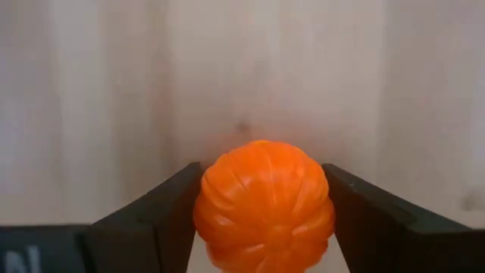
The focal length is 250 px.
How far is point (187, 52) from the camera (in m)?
0.106
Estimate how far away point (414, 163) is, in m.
0.122
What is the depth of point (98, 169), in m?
0.109
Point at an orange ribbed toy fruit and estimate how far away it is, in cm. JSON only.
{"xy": [265, 216], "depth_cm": 7.5}
